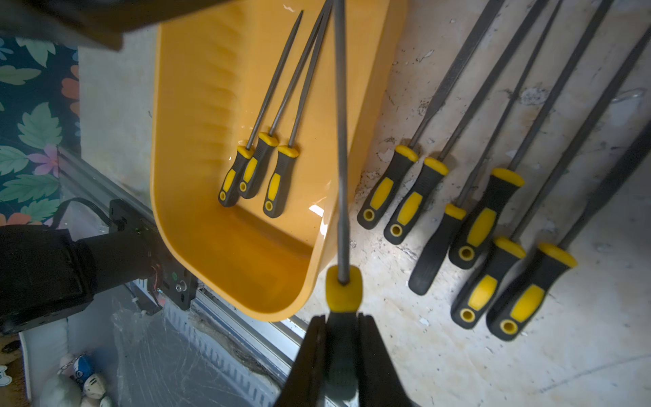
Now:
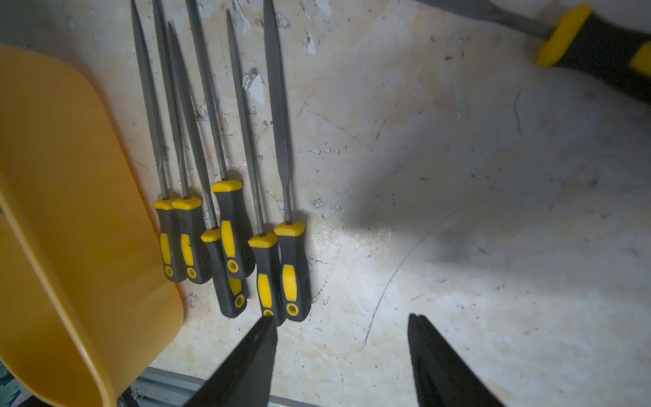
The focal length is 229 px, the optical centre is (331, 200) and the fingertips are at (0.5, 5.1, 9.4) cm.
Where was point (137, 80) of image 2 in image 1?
[463, 23]
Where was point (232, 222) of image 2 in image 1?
[497, 214]
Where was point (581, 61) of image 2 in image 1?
out of view
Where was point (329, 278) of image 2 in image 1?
[549, 317]
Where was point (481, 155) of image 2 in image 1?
out of view
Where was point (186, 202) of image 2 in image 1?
[443, 166]
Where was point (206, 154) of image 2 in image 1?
[493, 134]
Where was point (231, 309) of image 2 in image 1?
[424, 286]
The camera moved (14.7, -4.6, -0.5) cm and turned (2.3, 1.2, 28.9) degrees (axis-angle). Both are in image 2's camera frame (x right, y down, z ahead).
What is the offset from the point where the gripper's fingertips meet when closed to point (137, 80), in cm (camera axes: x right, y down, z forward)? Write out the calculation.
Match in image 1: (463, 23)
Lens distortion: small
Corrected for the turn = (463, 23) rotated by (-2.3, -1.2, -28.9) degrees = (358, 0)
Disparity in x = 358 − 137 = 221 px
Pixels from centre = 358 − 331 = 27 px
Depth = (focal length × move right − pixels from centre × move ahead) ÷ disparity = (229 × 14.7 − 27 × (-0.5)) ÷ 221 = (3366.3 − (-13.5)) ÷ 221 = 3379.8 ÷ 221 = 15.3 cm
Right of the camera ≈ -13.1 cm
Down from the camera ≈ -7.5 cm
Offset = (right, down, depth) − fingertips = (-13.1, -7.5, 15.3) − (0.5, 5.1, 9.4) = (-13.6, -12.6, 5.9) cm
If I closed now, would that point be between the fingertips? no
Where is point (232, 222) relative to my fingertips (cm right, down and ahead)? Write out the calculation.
Match in image 1: (497, 214)
Lens distortion: small
Corrected for the turn = (497, 214) rotated by (-2.3, -1.2, -28.9) degrees = (478, 143)
Disparity in x = 478 − 232 = 246 px
Pixels from centre = 478 − 331 = 147 px
Depth = (focal length × move right − pixels from centre × move ahead) ÷ disparity = (229 × 14.7 − 147 × (-0.5)) ÷ 246 = (3366.3 − (-73.5)) ÷ 246 = 3439.8 ÷ 246 = 14.0 cm
Right of the camera = (x − centre x) × depth ÷ focal length = (232 − 331) × 14.0 ÷ 229 = -6.1 cm
Down from the camera = (y − centre y) × depth ÷ focal length = (222 − 200) × 14.0 ÷ 229 = 1.3 cm
Offset = (right, down, depth) − fingertips = (-6.1, 1.3, 14.0) − (0.5, 5.1, 9.4) = (-6.6, -3.8, 4.6) cm
If I closed now, would that point be between the fingertips? no
